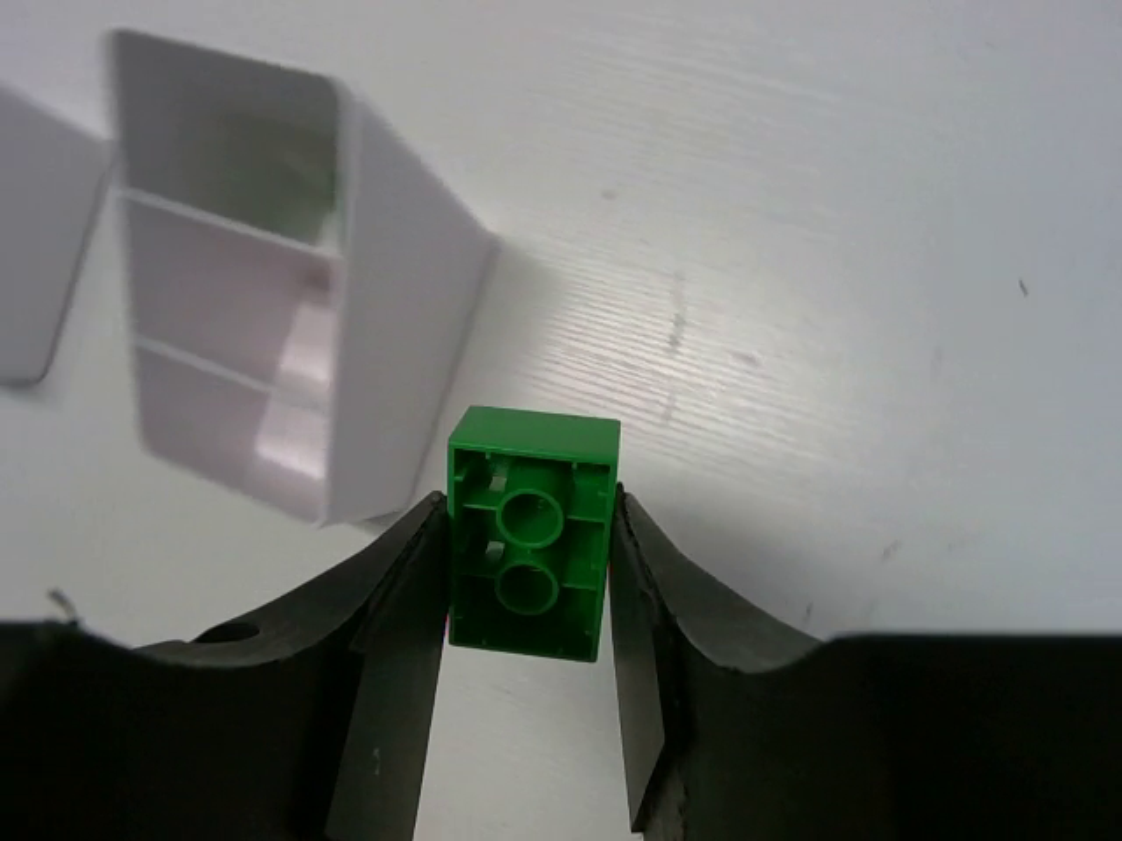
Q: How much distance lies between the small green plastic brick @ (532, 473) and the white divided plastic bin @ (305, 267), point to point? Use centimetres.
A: 25.9
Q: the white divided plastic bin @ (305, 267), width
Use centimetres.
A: 13.5
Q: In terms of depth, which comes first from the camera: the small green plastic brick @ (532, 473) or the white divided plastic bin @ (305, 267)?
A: small green plastic brick
